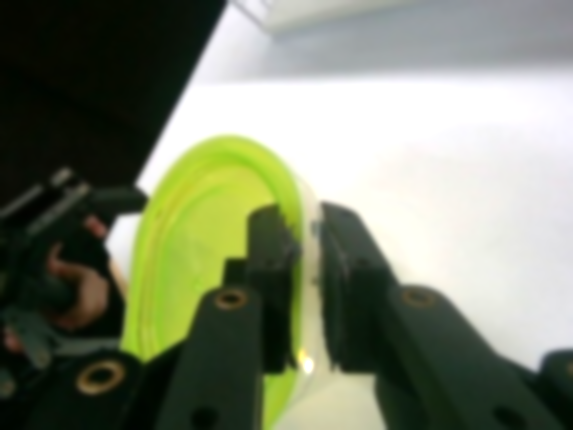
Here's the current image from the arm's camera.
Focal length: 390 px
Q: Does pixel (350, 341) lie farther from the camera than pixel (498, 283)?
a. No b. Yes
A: a
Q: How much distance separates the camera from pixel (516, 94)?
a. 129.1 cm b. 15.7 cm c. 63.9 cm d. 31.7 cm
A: b
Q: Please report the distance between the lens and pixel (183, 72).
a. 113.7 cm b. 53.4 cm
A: a
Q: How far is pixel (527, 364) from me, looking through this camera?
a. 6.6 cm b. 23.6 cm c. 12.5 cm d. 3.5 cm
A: c
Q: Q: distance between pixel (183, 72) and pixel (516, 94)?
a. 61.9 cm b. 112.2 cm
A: b
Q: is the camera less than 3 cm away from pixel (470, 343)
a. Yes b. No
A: b
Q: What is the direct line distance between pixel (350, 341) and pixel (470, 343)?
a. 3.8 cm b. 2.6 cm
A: b
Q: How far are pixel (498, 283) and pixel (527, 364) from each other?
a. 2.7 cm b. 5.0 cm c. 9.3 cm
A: a
